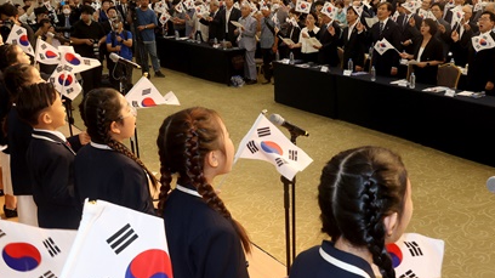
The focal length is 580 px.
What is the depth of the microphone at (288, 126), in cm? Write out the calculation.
Edges: (269, 113), (307, 136)
Actual span across the line of sight: about 25.3 cm
Span in the image = sqrt((307 - 269)^2 + (136 - 113)^2) = 44 px
Depth = focal length * actual span / span in the image = 580 * 25.3 / 44 = 333.5 cm
